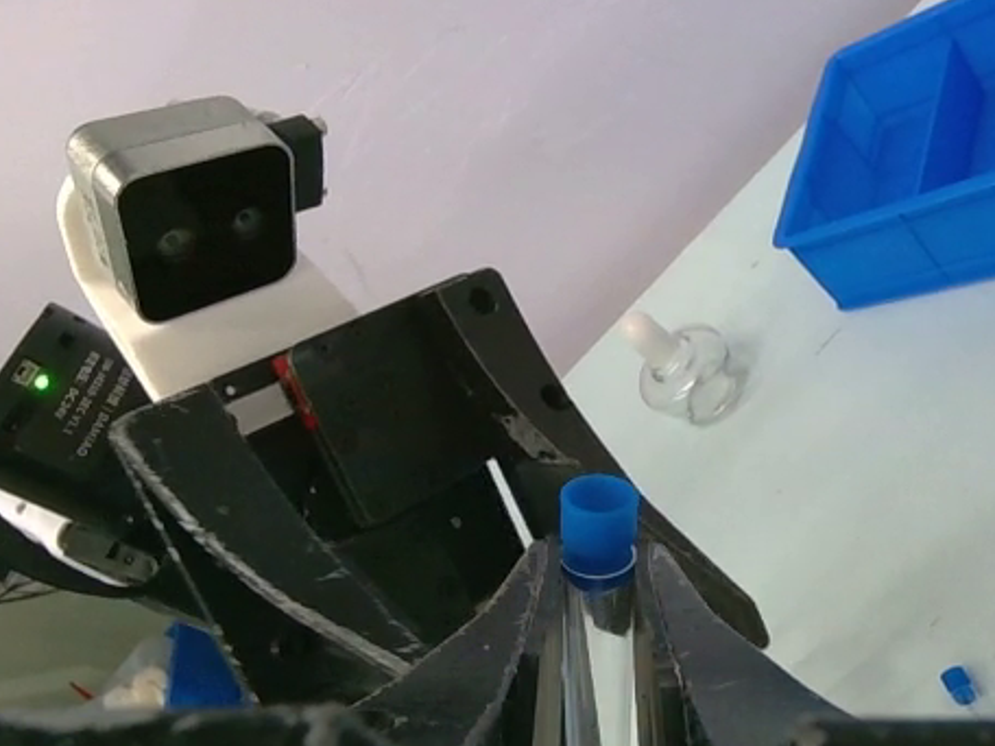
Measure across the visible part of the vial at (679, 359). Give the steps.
Physical size ≈ 6.7 cm
Edge pixels: (669, 414), (686, 329)
Size in pixels = √((686 - 669)² + (414 - 329)²) = 87 px
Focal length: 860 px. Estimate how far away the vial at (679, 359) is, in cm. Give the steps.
Depth = focal length × physical size / size in pixels = 860 × 6.7 / 87 = 66.2 cm
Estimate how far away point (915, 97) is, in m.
0.658
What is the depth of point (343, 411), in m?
0.216
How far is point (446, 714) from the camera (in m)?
0.074
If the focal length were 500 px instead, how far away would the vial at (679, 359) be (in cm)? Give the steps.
Depth = focal length × physical size / size in pixels = 500 × 6.7 / 87 = 38.5 cm
